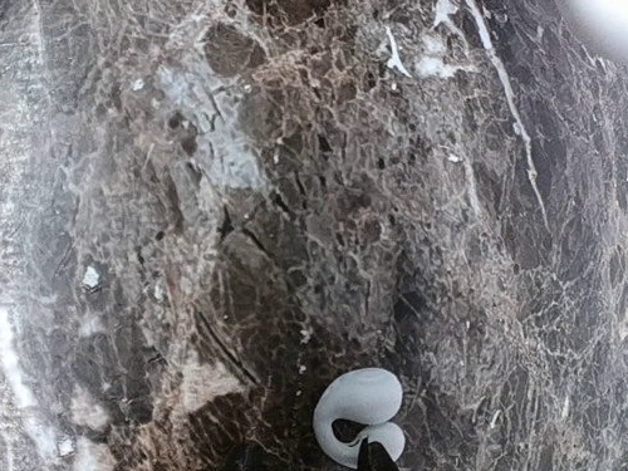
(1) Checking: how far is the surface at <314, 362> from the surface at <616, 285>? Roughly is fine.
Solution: 14 centimeters
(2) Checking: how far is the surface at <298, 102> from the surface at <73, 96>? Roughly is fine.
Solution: 6 centimeters
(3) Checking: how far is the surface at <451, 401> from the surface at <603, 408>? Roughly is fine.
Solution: 9 centimeters
